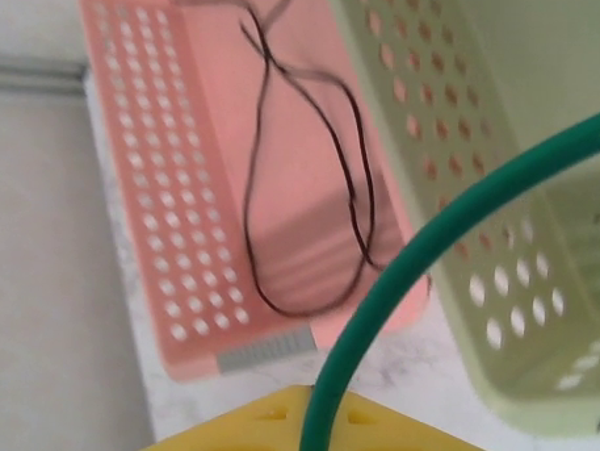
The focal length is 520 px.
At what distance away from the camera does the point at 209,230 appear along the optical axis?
366 mm

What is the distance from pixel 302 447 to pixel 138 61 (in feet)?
1.206

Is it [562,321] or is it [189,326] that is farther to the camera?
[189,326]

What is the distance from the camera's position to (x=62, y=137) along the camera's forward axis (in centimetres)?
63.1

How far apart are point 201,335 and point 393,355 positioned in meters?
0.124

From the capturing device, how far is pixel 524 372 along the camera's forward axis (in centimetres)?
16.3

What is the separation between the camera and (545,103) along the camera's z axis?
0.209 meters

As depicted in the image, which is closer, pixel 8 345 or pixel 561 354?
pixel 561 354

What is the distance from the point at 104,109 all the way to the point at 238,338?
178mm

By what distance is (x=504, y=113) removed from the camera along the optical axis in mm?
219

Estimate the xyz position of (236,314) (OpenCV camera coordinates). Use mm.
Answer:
(-43, 61, 357)

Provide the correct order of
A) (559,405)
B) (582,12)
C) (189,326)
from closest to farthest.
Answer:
1. (559,405)
2. (582,12)
3. (189,326)

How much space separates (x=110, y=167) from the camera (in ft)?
1.846

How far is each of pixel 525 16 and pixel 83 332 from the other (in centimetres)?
54.4

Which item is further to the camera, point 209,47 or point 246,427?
point 209,47

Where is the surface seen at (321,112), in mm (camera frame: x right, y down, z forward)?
(13, -67, 307)

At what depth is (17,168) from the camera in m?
0.591

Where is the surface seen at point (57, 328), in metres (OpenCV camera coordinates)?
(-0.264, 0.111, 0.570)

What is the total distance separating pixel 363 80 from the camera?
7.03 inches

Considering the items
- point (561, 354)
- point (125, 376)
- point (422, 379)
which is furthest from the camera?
point (125, 376)

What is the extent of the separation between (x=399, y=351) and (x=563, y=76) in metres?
0.164

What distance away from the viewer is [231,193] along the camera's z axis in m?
0.384

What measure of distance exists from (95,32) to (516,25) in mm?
285
